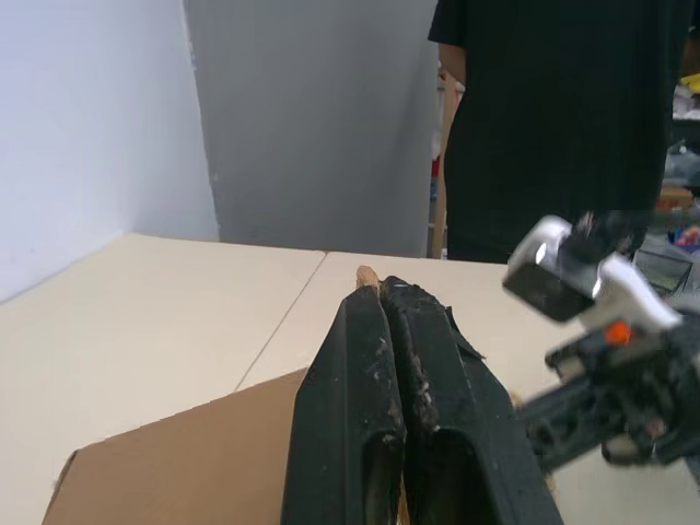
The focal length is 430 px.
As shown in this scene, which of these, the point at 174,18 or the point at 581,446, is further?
the point at 174,18

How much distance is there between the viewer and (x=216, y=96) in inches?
35.75

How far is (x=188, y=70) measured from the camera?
2.842 feet

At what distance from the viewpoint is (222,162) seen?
97.0 centimetres

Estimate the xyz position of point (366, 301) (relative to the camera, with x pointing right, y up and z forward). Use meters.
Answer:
(0.003, -0.007, 0.080)

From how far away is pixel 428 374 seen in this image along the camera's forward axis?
62mm

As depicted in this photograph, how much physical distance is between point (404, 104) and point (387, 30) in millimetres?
151

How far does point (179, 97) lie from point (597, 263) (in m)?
0.871

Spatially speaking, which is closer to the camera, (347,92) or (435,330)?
(435,330)

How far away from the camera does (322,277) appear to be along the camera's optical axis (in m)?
0.601

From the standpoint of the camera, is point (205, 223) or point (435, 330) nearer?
point (435, 330)

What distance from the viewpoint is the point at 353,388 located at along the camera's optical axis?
0.060m

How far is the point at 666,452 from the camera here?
6.34 inches

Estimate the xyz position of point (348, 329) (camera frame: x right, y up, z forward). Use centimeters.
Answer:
(-0.1, -1.1, 7.1)

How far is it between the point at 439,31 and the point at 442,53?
39 millimetres

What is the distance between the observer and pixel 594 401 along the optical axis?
179 millimetres

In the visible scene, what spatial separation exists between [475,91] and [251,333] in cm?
61.9

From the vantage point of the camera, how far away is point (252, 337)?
48.3 centimetres

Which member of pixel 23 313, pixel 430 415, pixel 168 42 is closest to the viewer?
pixel 430 415

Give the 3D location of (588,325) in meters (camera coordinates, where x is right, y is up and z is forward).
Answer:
(0.112, -0.029, 0.203)

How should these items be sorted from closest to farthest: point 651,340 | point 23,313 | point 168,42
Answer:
point 651,340 → point 23,313 → point 168,42

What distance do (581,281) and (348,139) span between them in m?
0.831

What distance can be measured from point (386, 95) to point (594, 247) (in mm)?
821
